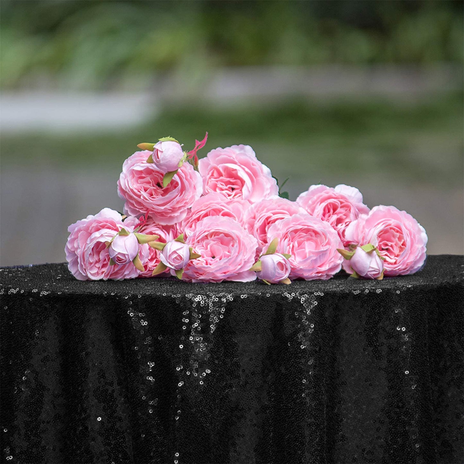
(1) Out of the flower arrangement on table at (237, 224) and the pink rose bloom at (153, 192), which has the greater longest dimension?
Solution: the flower arrangement on table
(2) what's the real distance the pink flower bud at (364, 264) to the flower arrangement on table at (237, 224)
Solution: ~158 mm
